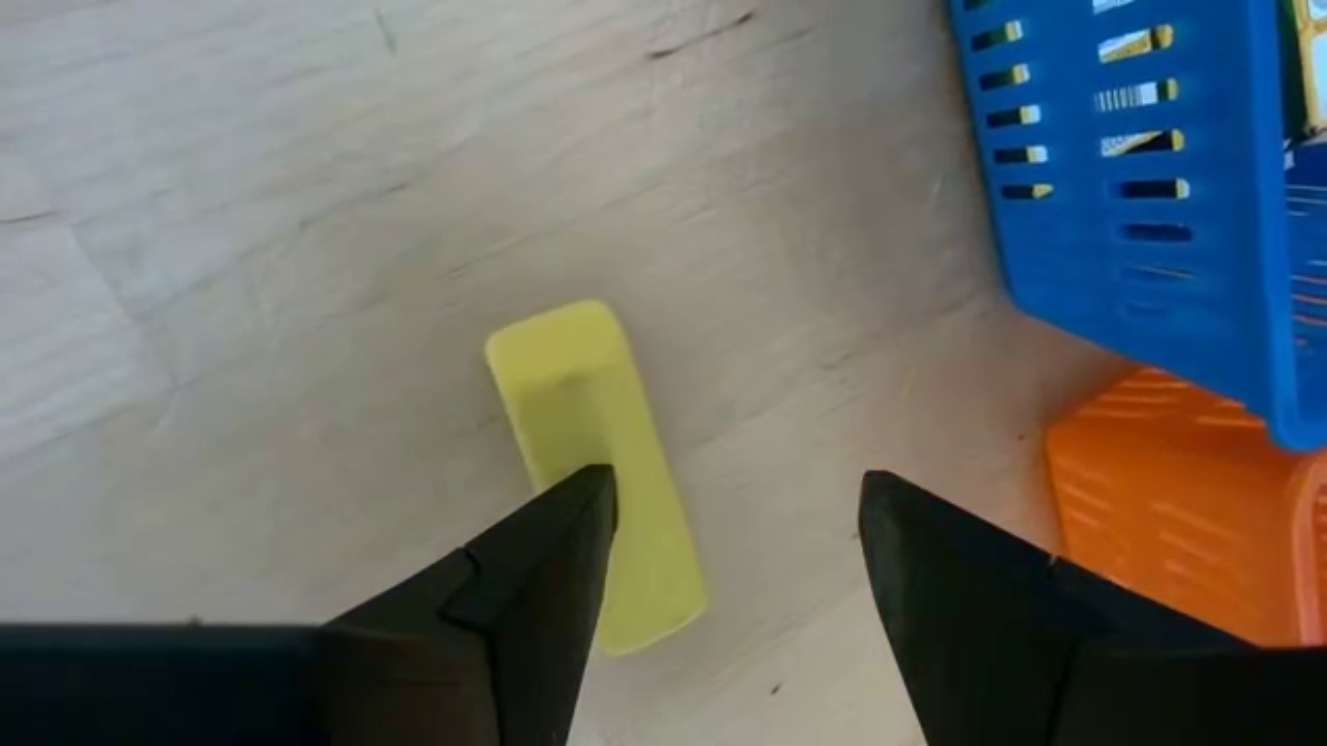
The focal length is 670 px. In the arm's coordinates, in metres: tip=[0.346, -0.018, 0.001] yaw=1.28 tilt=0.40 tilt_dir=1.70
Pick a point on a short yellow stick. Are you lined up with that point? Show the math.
Short yellow stick: at (639, 508)
Where the gripper would land: (699, 472)
Gap right in the picture ≈ -0.013 m
Gap up in the picture ≈ -0.003 m
Picture right, in the arm's axes = (cos(yaw), sin(yaw)) = (cos(1.28), sin(1.28)) = (0.287, 0.958)
Picture up, in the arm's axes = (-sin(yaw), cos(yaw)) = (-0.958, 0.287)
Move = gap right * picture right + gap up * picture up = -0.013 * (0.287, 0.958) + (-0.003) * (-0.958, 0.287) = (-0.001, -0.013) m
New position = tip + move = (0.346, -0.018) + (-0.001, -0.013) = (0.345, -0.031) m
Distance to move = sqrt((-0.001)^2 + (-0.013)^2) = 0.013 m
Lined up (within 0.02 m)? 0.013 < 0.02, so yes
